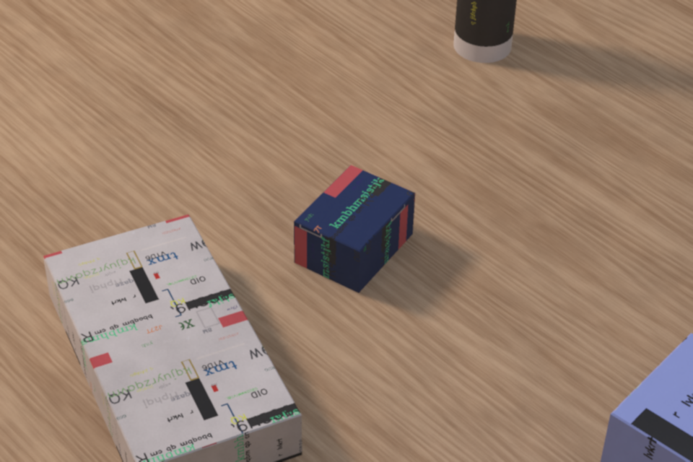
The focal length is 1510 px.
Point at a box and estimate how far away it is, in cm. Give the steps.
Position in the image: (171, 350)
Edges: (92, 390), (248, 321)
Size in pixels = √((248 - 92)² + (390 - 321)²) = 171 px
Actual size ≈ 9.9 cm
Distance = focal length · actual size / size in pixels = 1510 · 9.9 / 171 = 87.4 cm
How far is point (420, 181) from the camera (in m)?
1.040
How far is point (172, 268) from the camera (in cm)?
92.1
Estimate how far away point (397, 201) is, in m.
0.967
